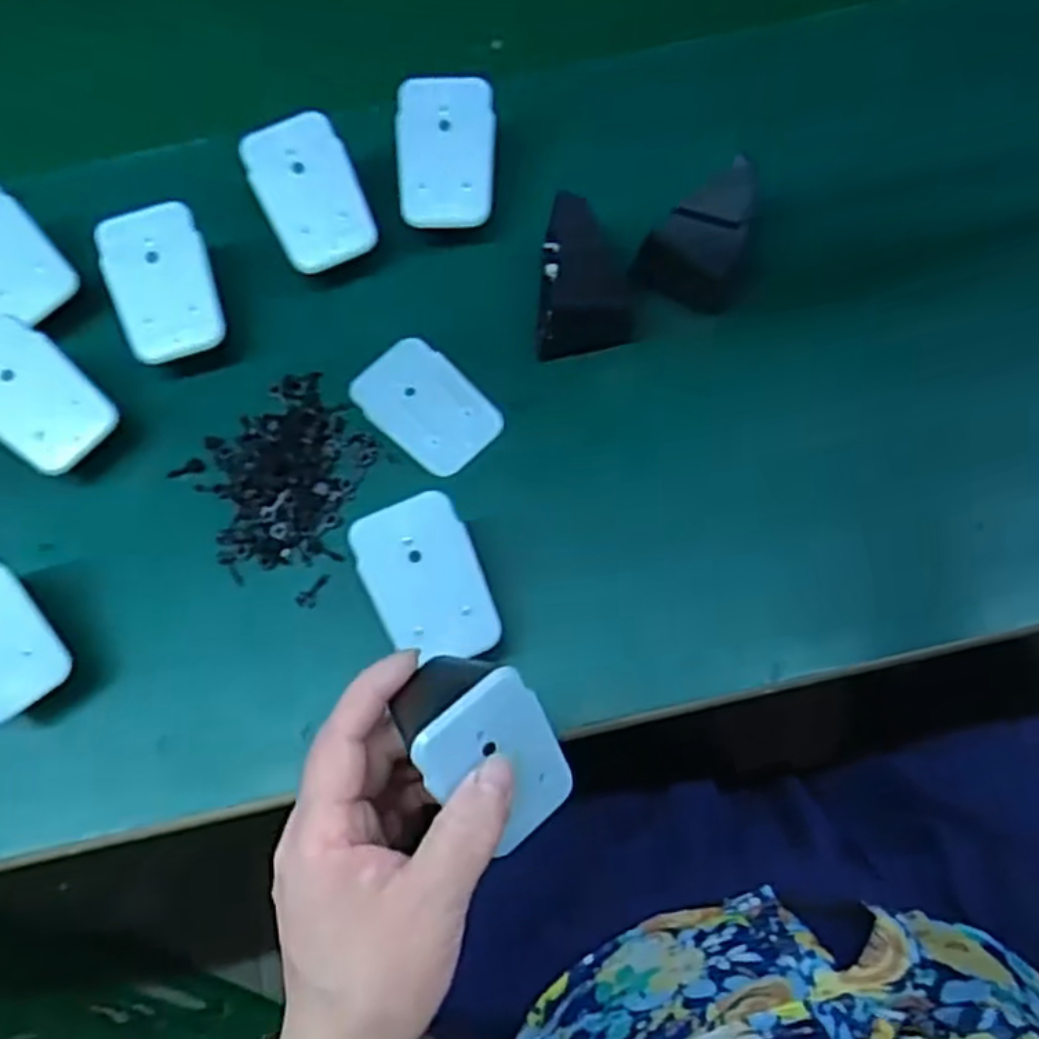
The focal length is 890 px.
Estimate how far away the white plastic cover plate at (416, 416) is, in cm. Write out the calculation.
Opposite edges: (377, 359), (476, 457)
Real span ≈ 6.7 cm
Span in the image = sqrt((476 - 377)^2 + (457 - 359)^2) = 139 px
Distance = focal length * real span / span in the image = 890 * 6.7 / 139 = 42.9 cm
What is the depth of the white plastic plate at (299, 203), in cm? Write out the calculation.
Opposite edges: (281, 120), (339, 266)
Real span ≈ 7.5 cm
Span in the image = sqrt((339 - 281)^2 + (266 - 120)^2) = 157 px
Distance = focal length * real span / span in the image = 890 * 7.5 / 157 = 42.5 cm
